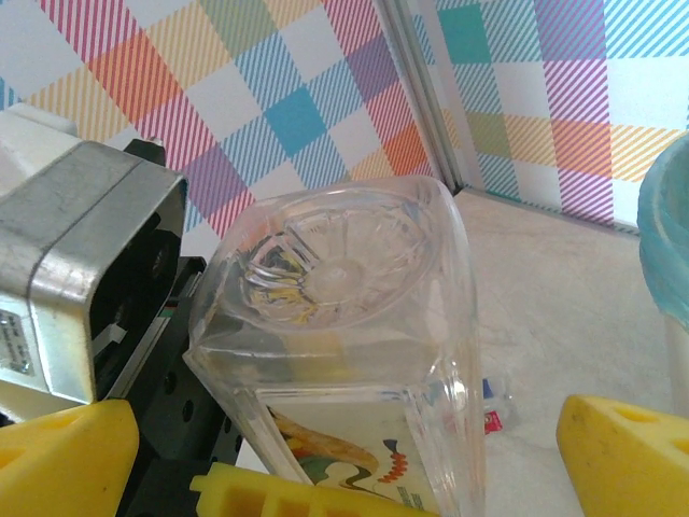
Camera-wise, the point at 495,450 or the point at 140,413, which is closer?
point at 140,413
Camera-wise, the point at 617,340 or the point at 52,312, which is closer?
point at 52,312
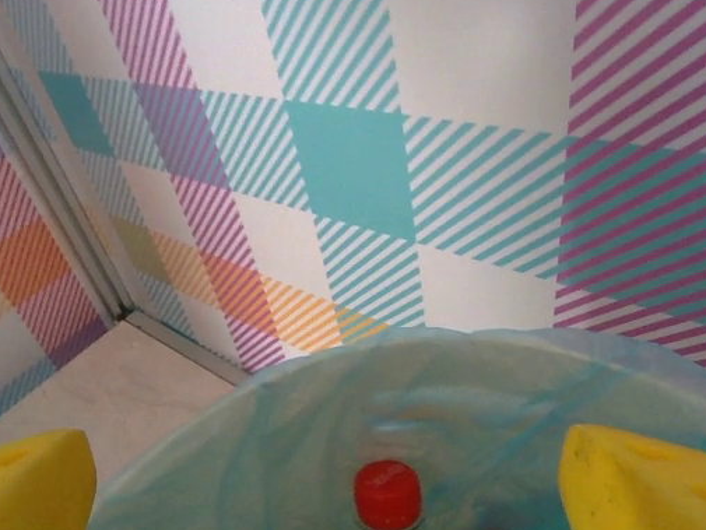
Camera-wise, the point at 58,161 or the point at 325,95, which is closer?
point at 325,95
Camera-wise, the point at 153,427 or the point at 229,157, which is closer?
point at 229,157
